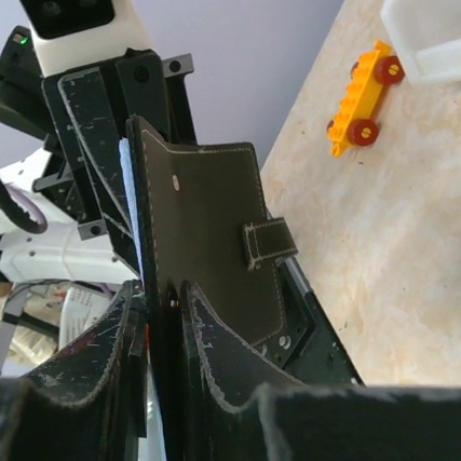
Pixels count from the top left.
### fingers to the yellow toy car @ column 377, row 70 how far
15.8 in.

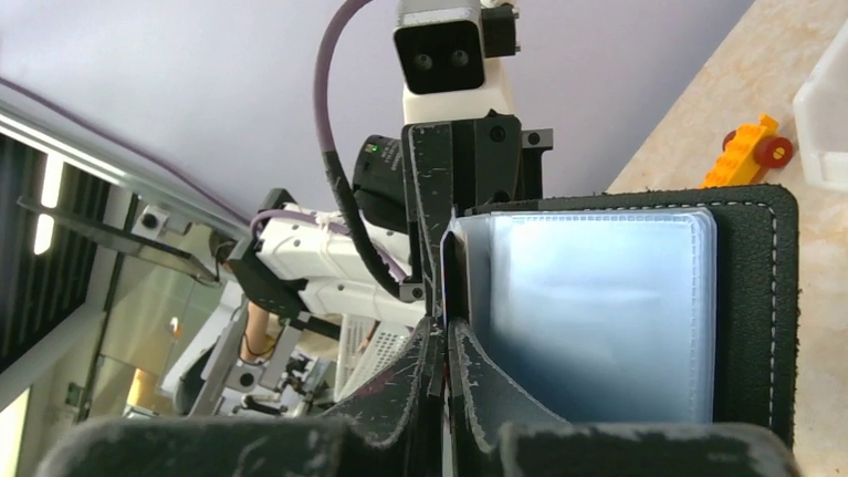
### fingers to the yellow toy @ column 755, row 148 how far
15.4 in.

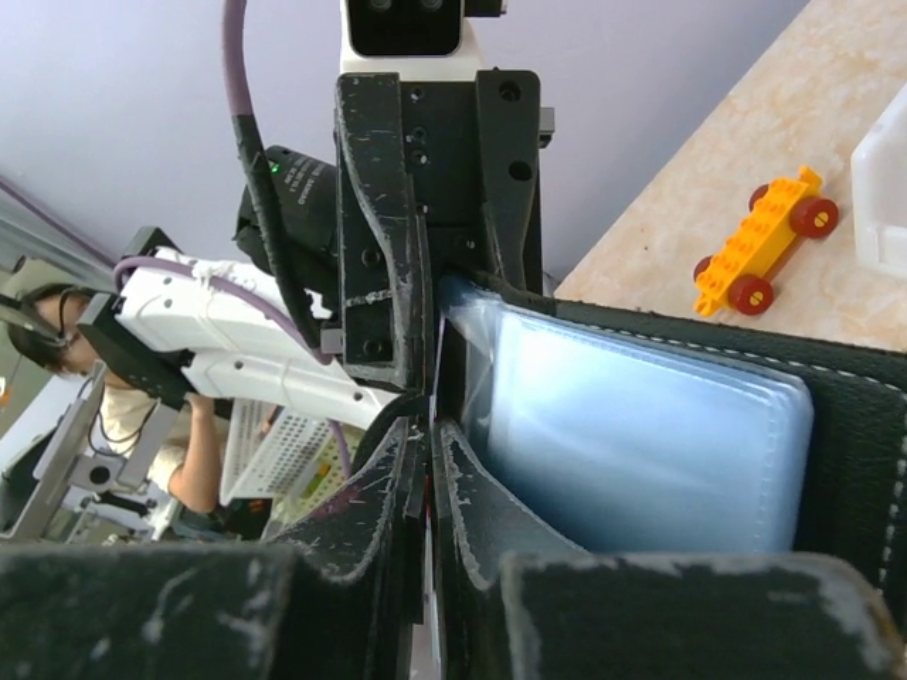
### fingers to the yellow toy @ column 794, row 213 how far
14.5 in.

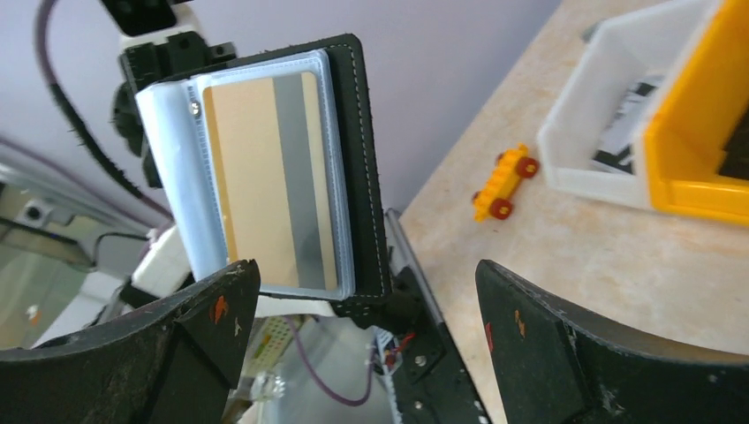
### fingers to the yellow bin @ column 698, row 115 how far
12.4 in.

